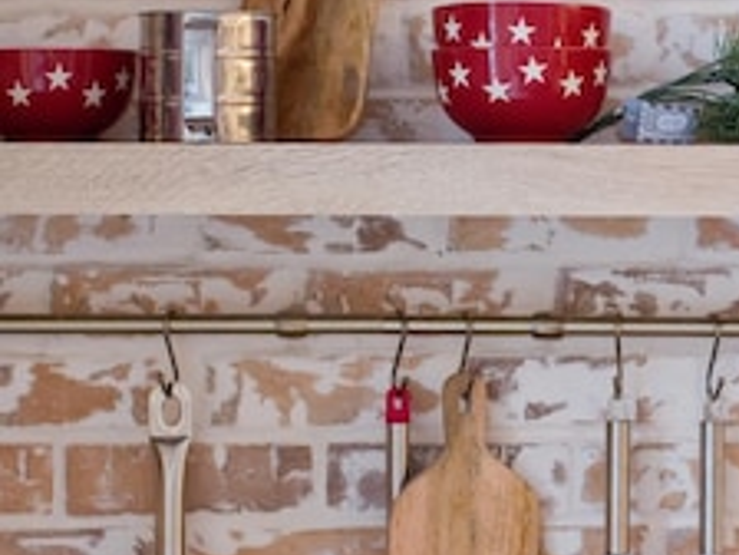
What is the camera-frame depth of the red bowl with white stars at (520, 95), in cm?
194.3
